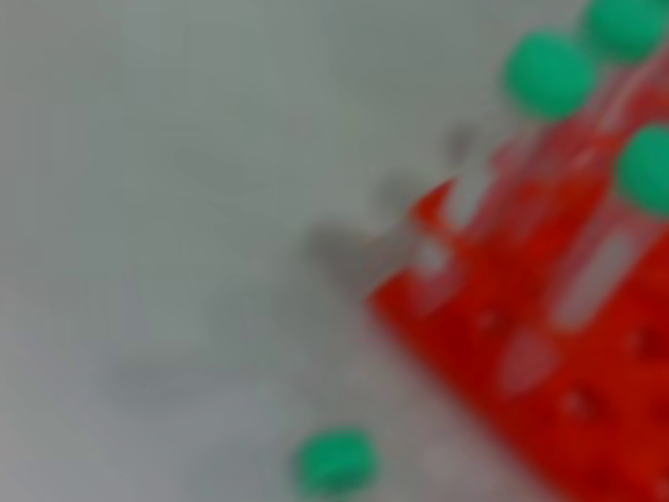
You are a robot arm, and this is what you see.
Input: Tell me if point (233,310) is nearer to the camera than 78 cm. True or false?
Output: True.
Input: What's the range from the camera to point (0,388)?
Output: Approx. 30 cm.
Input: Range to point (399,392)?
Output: Approx. 33 cm.
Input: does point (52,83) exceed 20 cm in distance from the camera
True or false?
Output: True.
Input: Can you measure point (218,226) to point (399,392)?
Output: Approx. 8 cm.
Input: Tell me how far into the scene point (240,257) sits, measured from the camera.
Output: Approx. 35 cm.
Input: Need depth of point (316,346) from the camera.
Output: Approx. 34 cm.
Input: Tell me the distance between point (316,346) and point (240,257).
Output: Approx. 4 cm.
